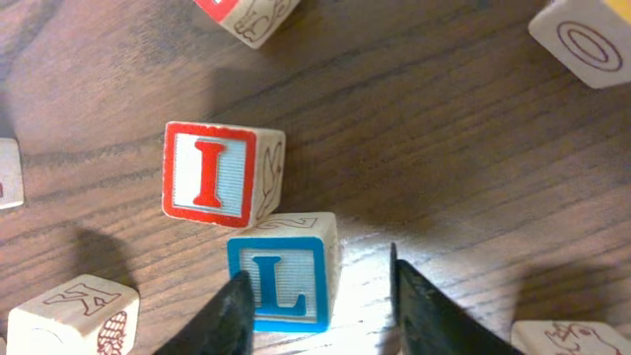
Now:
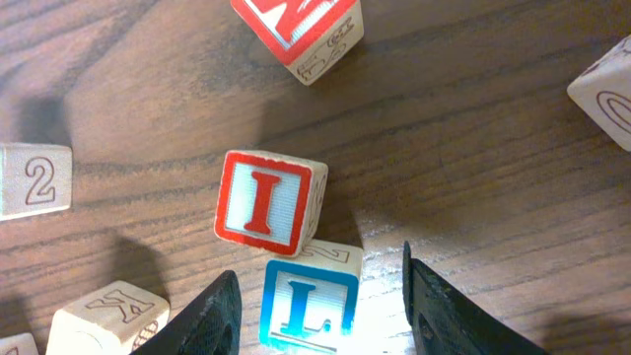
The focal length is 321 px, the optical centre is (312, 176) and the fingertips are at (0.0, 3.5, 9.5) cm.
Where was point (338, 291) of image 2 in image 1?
[304, 257]
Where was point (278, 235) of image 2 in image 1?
[229, 207]
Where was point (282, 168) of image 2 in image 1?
[225, 134]
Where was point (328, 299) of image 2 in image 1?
[296, 267]
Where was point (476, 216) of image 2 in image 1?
[444, 172]
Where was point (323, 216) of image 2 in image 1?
[286, 186]
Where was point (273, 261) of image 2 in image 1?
[234, 239]
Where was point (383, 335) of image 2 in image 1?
[358, 304]
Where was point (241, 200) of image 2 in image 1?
[187, 174]
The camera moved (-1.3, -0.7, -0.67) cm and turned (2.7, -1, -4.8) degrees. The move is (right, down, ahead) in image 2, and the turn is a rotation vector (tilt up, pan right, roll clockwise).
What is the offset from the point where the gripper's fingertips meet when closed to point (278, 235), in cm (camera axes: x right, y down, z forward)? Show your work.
In image 1: (229, 207)
Lens distortion: small
Without the rotation = (229, 207) rotated by (-2.7, 1, 4.8) degrees = (232, 215)
Disparity in x = 232 - 278 = -46 px
Pixels from centre = 232 - 312 = -80 px
Depth = (focal length * move right - pixels from centre * move ahead) / disparity = (321 * (-1.3) - (-80) * (-0.67)) / (-46) = (-417.3 - 53.6) / (-46) = -470.9 / (-46) = 10.2 cm
Right of the camera = (x - centre x) * depth / focal length = (278 - 312) * 10.2 / 321 = -1.1 cm
Down from the camera = (y - centre y) * depth / focal length = (235 - 176) * 10.2 / 321 = 1.9 cm
Offset = (right, down, depth) - fingertips = (-1.1, 1.9, 10.2) - (0.0, 3.5, 9.5) = (-1.1, -1.6, 0.7) cm
Between the fingers? maybe
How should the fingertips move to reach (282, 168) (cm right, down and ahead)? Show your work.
In image 1: (225, 134)
Lens distortion: small
Without the rotation = (225, 134) rotated by (-2.7, 1, 4.8) degrees = (235, 143)
Disparity in x = 235 - 282 = -47 px
Pixels from centre = 235 - 312 = -77 px
Depth = (focal length * move right - pixels from centre * move ahead) / disparity = (321 * (-1.3) - (-77) * (-0.67)) / (-47) = (-417.3 - 51.59) / (-47) = -468.89 / (-47) = 10.0 cm
Right of the camera = (x - centre x) * depth / focal length = (282 - 312) * 10.0 / 321 = -0.9 cm
Down from the camera = (y - centre y) * depth / focal length = (168 - 176) * 10.0 / 321 = -0.2 cm
Offset = (right, down, depth) - fingertips = (-0.9, -0.2, 10.0) - (0.0, 3.5, 9.5) = (-0.9, -3.7, 0.5) cm
Between the fingers? no
